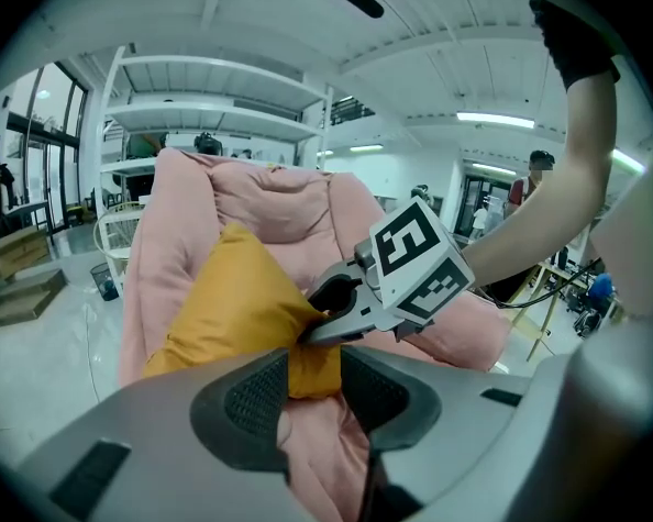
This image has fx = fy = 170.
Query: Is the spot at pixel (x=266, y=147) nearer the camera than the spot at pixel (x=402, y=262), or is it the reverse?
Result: the spot at pixel (x=402, y=262)
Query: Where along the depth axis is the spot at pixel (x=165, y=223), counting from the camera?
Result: 18.8 cm
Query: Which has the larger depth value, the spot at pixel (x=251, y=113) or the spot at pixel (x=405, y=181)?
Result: the spot at pixel (x=405, y=181)
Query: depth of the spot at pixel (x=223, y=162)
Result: 35.9 cm
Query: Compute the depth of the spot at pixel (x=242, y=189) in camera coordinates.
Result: 35.7 cm
